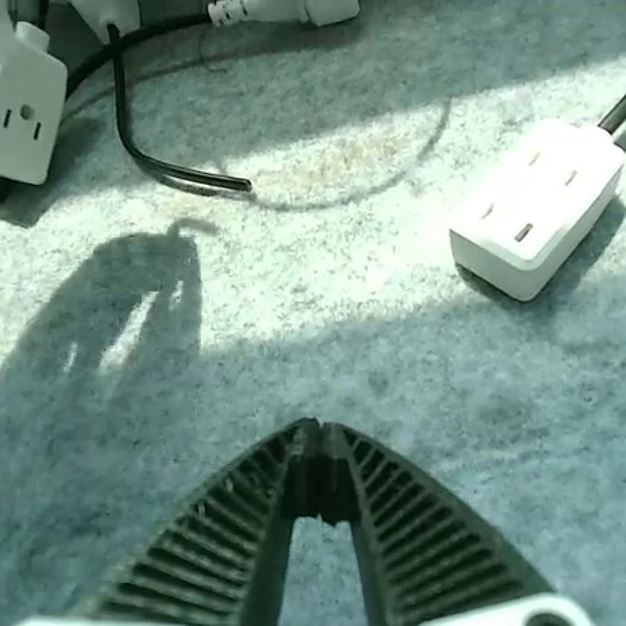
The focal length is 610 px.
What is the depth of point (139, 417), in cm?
18.5
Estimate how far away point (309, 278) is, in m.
0.196
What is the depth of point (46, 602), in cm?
16.4
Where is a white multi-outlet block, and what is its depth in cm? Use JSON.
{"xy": [538, 203], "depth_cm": 16.5}
